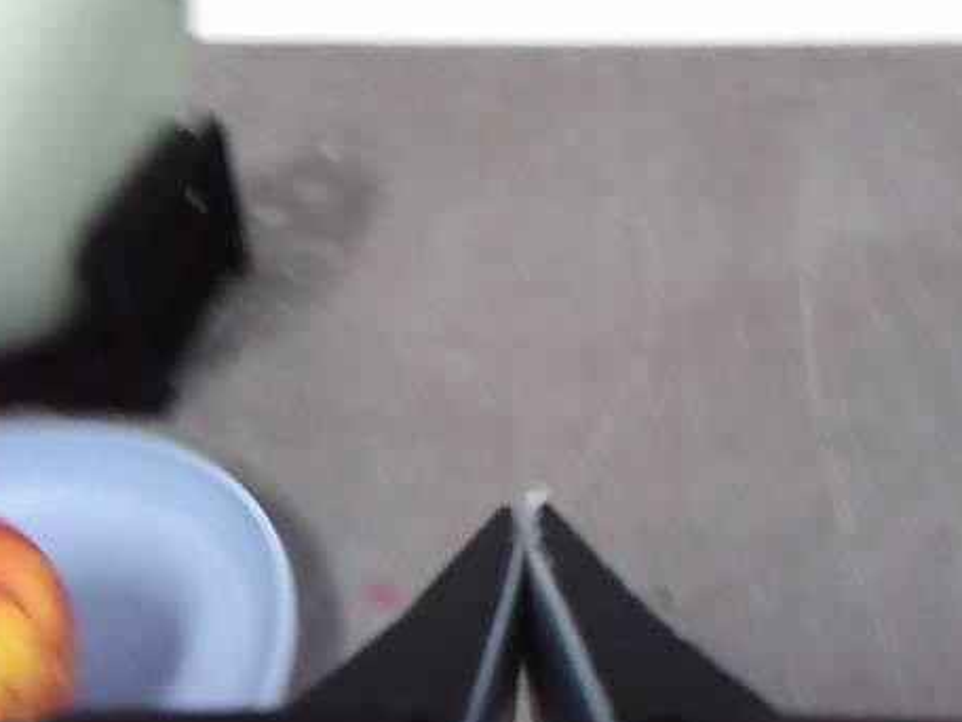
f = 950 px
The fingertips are 0.144 meters off the table.
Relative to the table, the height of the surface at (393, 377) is 0.000 meters.
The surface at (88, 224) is 0.077 meters above the table.
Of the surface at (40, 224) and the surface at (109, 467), the surface at (40, 224) is higher.
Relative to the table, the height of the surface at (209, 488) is 0.021 meters.
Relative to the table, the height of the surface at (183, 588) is 0.000 meters.
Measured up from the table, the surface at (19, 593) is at 0.062 meters.
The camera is 0.244 meters above the table.
